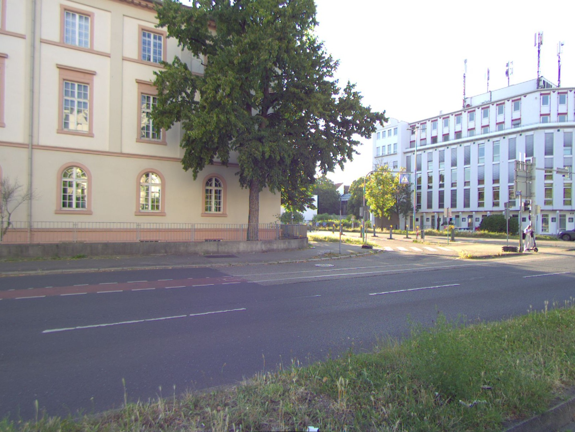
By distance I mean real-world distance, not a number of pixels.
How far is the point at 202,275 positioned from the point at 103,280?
8.37 feet

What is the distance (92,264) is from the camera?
11.9 m

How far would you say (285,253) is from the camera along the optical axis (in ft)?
55.6

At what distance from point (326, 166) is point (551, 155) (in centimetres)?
5075

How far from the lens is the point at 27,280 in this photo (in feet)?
30.4

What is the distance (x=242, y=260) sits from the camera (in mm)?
14275

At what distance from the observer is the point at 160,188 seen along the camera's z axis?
64.2 ft

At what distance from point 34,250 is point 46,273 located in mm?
3767

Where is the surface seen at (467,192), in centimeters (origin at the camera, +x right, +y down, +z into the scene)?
(3129, -389, 6105)

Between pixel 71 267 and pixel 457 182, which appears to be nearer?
pixel 71 267

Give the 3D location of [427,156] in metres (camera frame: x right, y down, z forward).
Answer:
(26.79, -10.95, 67.59)

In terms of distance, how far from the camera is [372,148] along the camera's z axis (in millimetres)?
77195

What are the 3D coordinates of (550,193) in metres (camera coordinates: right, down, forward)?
(39.10, -3.23, 52.14)

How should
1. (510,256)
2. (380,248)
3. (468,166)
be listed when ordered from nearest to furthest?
(510,256) < (380,248) < (468,166)

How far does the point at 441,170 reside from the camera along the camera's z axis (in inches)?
2560

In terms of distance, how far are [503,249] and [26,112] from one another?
25325 millimetres

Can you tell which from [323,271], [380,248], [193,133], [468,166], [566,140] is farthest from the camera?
[468,166]

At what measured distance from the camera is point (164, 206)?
1971cm

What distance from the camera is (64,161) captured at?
57.2 ft

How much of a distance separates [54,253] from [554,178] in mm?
62251

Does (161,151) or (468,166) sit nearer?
(161,151)

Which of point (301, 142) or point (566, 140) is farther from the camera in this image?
point (566, 140)

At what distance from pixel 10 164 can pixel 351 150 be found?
1632 centimetres
